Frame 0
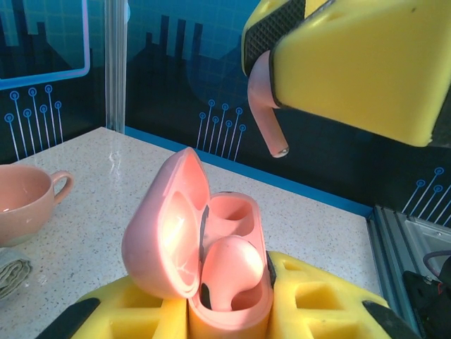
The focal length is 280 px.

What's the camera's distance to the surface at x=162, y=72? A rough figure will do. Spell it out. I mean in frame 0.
seventy centimetres
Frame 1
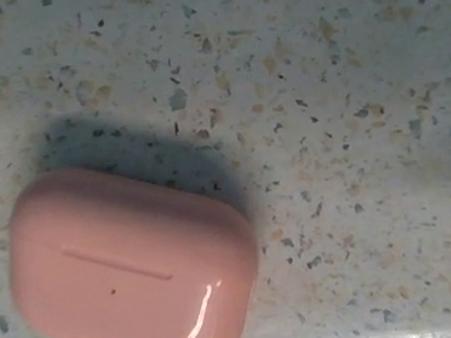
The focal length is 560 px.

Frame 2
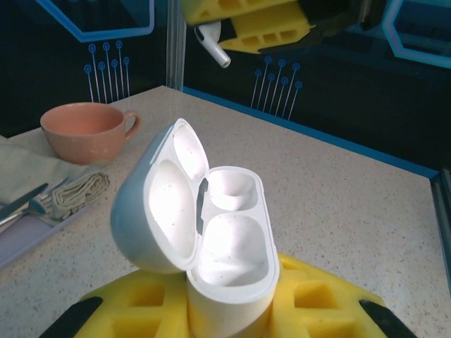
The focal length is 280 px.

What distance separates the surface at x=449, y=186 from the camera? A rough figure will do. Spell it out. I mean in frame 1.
thirteen centimetres
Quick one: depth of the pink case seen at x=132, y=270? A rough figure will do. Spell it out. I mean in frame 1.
twelve centimetres
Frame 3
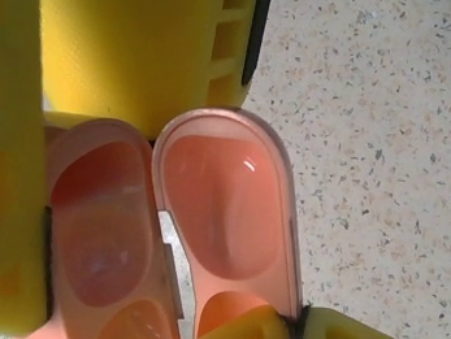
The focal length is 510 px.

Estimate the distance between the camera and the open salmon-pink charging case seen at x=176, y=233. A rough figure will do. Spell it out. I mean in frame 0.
seven centimetres
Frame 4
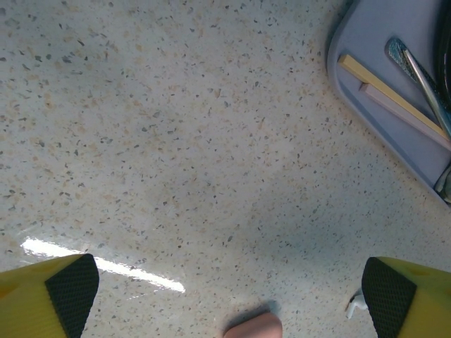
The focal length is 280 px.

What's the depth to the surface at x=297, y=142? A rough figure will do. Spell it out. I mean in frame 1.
thirteen centimetres
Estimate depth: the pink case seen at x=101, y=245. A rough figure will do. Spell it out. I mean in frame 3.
nine centimetres
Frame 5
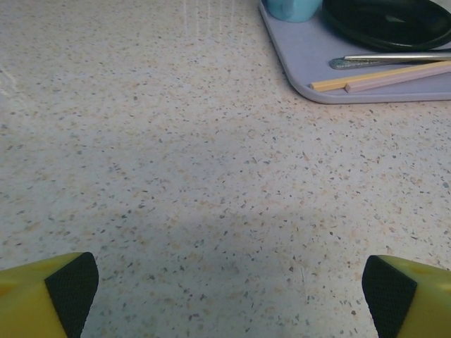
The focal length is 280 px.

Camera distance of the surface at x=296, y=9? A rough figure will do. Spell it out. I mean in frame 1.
twelve centimetres
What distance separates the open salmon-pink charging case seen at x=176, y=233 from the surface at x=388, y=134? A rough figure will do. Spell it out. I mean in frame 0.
six centimetres
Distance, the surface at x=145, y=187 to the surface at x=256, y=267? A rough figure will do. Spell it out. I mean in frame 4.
thirteen centimetres
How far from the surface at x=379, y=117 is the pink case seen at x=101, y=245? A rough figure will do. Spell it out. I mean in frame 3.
nineteen centimetres
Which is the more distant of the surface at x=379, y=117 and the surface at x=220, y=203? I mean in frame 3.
the surface at x=379, y=117
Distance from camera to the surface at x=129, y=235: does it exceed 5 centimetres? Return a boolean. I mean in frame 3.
true
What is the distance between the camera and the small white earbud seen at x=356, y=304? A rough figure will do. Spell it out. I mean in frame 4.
thirty-two centimetres
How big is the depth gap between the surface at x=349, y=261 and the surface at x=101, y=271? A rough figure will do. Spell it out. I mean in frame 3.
sixteen centimetres
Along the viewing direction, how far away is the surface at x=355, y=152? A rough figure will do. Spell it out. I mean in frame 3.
twenty-five centimetres
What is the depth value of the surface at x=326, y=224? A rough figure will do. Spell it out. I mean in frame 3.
twenty-five centimetres
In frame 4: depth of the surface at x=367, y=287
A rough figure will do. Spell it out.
nine centimetres
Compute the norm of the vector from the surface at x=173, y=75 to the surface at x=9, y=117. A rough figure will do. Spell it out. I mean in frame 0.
thirty-six centimetres
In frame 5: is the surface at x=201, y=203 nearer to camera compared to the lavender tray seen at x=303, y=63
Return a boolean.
true
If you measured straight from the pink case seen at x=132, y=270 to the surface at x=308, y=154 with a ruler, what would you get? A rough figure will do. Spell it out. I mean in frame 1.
five centimetres
